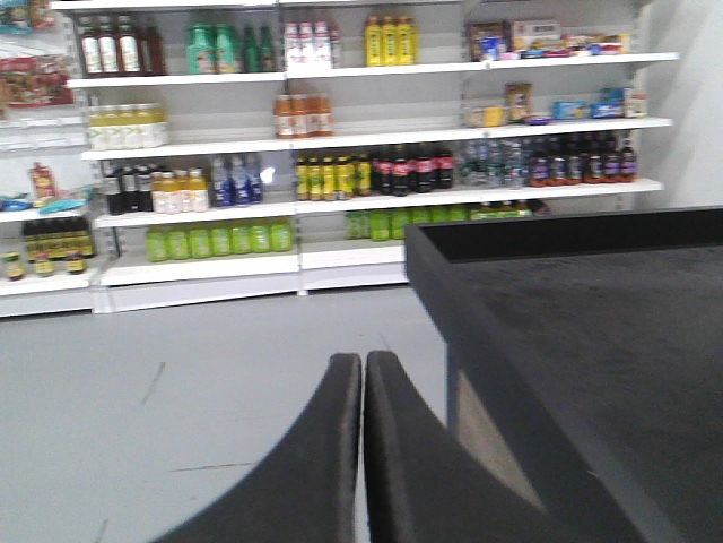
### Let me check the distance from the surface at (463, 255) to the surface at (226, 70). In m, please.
1.734 m

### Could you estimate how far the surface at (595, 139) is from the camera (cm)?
276.2 cm

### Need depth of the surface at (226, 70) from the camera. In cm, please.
237.5 cm

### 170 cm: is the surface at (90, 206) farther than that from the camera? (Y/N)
Y

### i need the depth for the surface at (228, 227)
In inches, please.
105.9 in

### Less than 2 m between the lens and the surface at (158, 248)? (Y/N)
N

